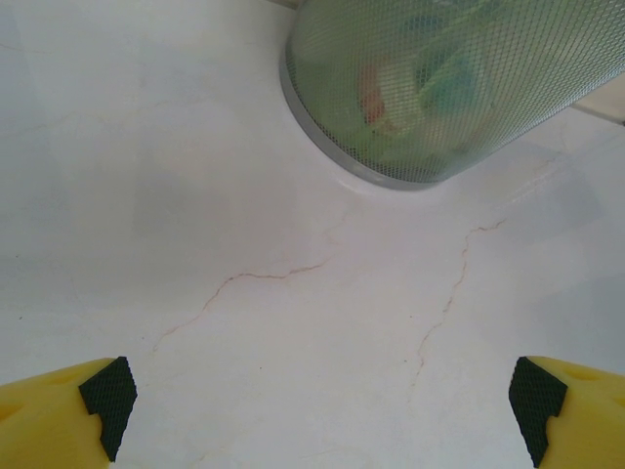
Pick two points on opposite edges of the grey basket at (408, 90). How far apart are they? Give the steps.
Real size ≈ 22.0 cm
Opposite edges: (285, 94), (584, 94)
Size in pixels = 584 - 285 = 299 px
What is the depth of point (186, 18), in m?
0.331
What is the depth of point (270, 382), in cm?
24.0
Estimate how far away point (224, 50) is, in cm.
33.4
